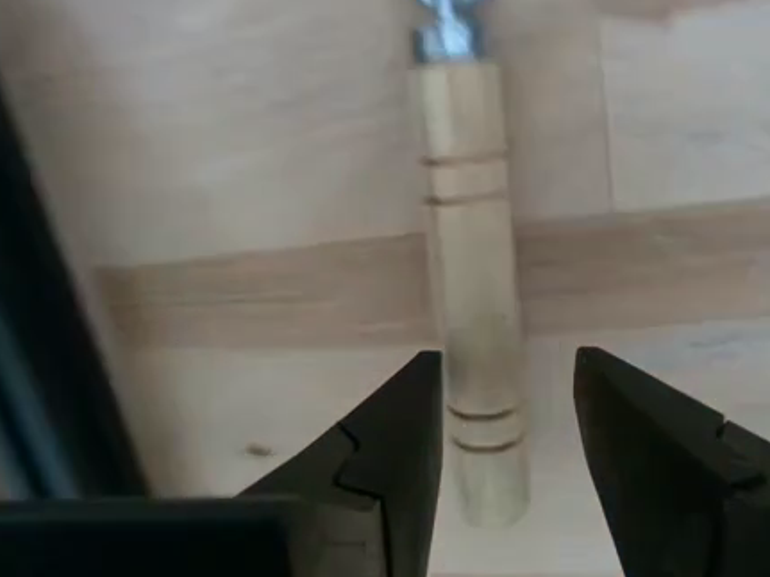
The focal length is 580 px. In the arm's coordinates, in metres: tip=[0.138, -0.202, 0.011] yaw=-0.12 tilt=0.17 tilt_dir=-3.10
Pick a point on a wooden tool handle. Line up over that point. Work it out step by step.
Wooden tool handle: pixel (472, 299)
Going straight down, the gripper lands at: (503, 369)
Error right in the image ≈ -0.006 m
Error up in the image ≈ 0.014 m
Image right, in the arm's axes = (cos(yaw), sin(yaw)) = (cos(-0.12), sin(-0.12)) = (0.993, -0.120)
Image up, in the arm's axes = (-sin(yaw), cos(yaw)) = (0.120, 0.993)
Move = error right × image right + error up × image up = -0.006 × (0.993, -0.120) + 0.014 × (0.120, 0.993) = (-0.004, 0.015) m
New position = tip + move = (0.138, -0.202) + (-0.004, 0.015) = (0.134, -0.187) m
Distance to move = √((-0.004)² + 0.015²) = 0.016 m
Lined up already (within 0.02 m)? 0.016 < 0.02, so yes
